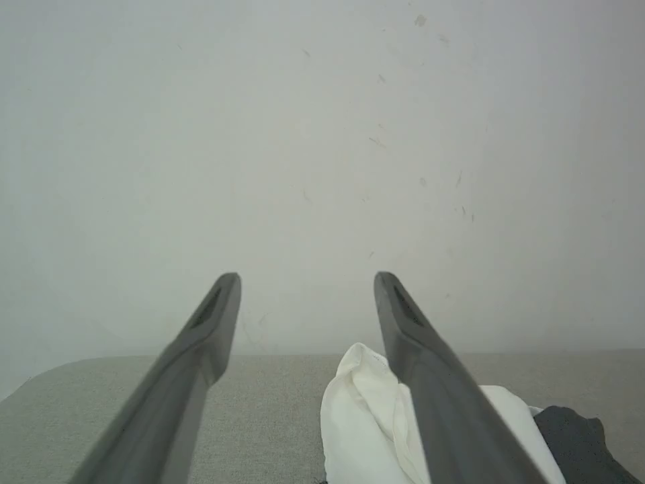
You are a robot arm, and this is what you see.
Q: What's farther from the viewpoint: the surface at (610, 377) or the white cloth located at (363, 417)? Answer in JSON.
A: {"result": "surface at (610, 377)"}
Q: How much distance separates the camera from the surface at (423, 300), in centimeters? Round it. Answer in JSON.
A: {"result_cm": 63}
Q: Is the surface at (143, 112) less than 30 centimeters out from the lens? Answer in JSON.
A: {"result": false}
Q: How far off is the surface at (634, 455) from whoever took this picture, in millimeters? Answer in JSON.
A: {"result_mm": 303}
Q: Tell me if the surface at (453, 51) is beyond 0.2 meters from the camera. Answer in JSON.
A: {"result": true}
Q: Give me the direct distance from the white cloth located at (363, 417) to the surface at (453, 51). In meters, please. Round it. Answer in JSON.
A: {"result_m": 0.55}
